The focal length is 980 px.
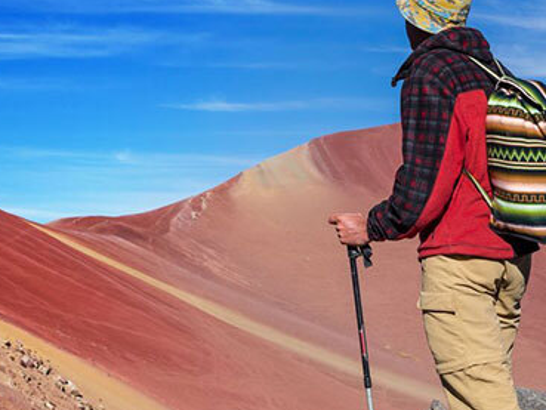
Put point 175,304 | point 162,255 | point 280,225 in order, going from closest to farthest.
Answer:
point 175,304 → point 162,255 → point 280,225

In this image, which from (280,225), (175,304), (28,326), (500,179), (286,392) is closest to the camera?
(500,179)

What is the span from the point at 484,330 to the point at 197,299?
14588mm

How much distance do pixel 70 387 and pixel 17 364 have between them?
22.6 inches

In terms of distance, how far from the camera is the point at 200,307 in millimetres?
16647

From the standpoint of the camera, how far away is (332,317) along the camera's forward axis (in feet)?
71.3

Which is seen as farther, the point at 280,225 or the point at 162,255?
the point at 280,225

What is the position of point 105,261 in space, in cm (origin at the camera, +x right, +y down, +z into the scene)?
(-287, 96, 1669)

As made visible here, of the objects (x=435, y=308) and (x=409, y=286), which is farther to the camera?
(x=409, y=286)

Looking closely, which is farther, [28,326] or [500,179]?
[28,326]

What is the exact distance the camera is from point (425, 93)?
9.53ft

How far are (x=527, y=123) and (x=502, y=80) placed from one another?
165 mm

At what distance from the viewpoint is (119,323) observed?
12210 mm

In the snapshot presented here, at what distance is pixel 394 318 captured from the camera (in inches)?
856

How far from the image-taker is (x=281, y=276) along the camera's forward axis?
2392 centimetres

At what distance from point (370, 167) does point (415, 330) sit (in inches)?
464

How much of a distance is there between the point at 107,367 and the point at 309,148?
22.8 metres

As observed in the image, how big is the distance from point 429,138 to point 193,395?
28.4ft

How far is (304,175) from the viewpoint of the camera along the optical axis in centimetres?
3108

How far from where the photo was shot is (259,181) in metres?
30.1

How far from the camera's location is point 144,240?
73.1 ft

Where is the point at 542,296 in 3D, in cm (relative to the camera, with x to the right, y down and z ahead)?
(705, 241, 2566)

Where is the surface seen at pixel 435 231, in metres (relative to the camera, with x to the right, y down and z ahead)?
(0.50, 0.08, 3.01)
